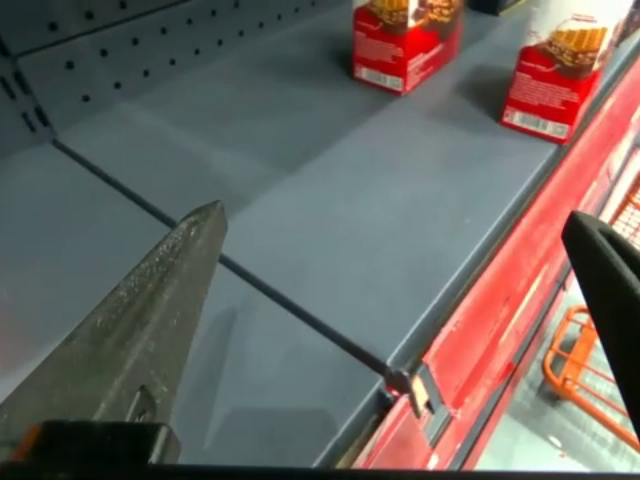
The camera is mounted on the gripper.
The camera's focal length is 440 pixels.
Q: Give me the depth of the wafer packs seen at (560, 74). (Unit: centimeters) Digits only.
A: 26.4
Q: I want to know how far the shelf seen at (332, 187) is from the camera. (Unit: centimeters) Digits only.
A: 25.1
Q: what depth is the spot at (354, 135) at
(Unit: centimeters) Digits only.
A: 28.8
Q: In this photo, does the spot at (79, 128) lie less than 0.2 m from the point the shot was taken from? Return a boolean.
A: False
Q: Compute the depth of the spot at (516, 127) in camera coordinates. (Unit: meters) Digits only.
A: 0.298
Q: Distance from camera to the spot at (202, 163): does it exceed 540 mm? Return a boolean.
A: False
